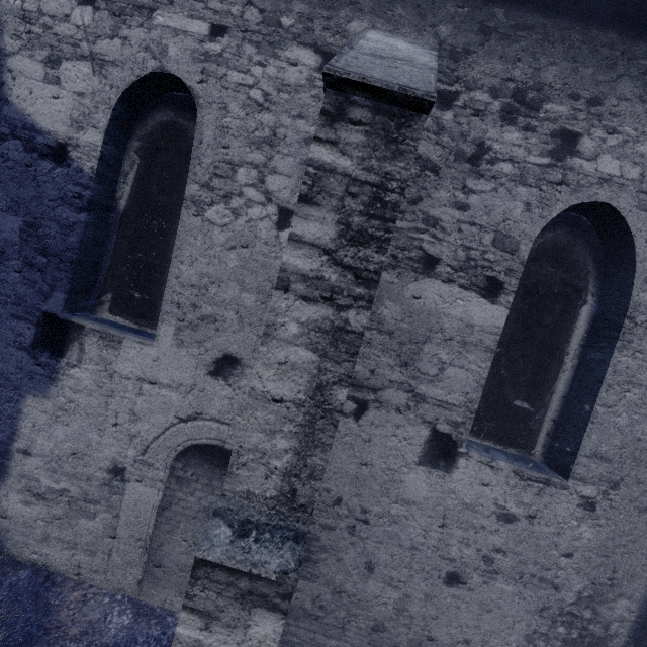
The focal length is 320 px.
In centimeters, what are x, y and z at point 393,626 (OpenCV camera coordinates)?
(75, 322, 344)

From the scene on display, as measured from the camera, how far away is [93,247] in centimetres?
350

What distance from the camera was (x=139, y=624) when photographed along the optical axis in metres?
3.33

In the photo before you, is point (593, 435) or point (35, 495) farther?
point (35, 495)

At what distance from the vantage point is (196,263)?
327 centimetres

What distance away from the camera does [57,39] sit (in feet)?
10.4

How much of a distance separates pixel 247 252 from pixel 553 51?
340 cm

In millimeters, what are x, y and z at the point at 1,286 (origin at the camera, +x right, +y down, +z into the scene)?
(-3363, -385, 3379)

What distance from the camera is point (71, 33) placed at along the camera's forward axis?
317 centimetres

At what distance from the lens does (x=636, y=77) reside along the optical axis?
116 inches

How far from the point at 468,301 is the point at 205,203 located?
2773 millimetres

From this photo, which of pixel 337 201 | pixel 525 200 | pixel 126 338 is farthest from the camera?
pixel 126 338

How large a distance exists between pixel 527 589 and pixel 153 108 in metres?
6.43

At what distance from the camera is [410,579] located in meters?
3.39

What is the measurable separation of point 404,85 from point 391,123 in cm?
21

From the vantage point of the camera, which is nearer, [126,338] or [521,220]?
[521,220]

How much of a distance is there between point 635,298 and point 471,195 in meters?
1.85

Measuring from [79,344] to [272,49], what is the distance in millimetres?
3521

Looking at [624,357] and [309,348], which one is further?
[624,357]

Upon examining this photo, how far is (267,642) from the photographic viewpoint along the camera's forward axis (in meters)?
1.91

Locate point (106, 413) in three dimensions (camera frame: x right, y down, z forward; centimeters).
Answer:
(-229, 96, 342)

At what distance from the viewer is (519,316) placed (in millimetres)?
3527

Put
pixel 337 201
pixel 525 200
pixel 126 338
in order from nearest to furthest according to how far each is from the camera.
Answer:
pixel 337 201 → pixel 525 200 → pixel 126 338
